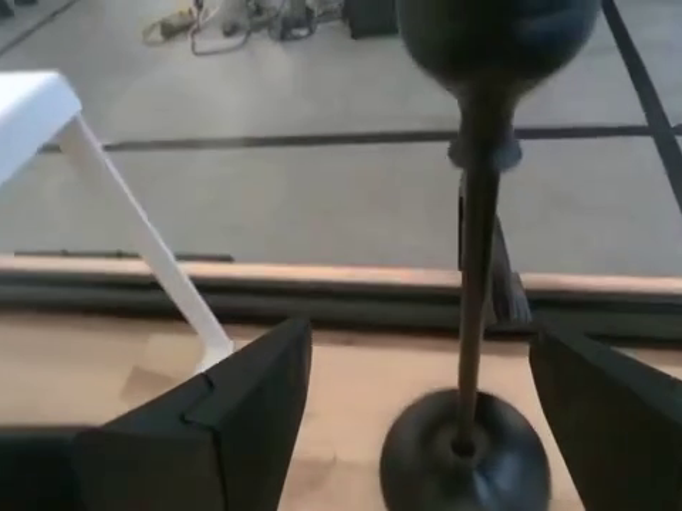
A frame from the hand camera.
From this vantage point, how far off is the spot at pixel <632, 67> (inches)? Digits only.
75.3
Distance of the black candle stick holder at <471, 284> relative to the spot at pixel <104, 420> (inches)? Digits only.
8.7
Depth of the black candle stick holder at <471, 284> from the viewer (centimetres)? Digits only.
9.3
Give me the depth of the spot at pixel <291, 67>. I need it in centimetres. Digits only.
238.3
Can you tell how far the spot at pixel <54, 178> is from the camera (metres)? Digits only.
2.039
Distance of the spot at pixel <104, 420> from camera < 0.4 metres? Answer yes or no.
Yes
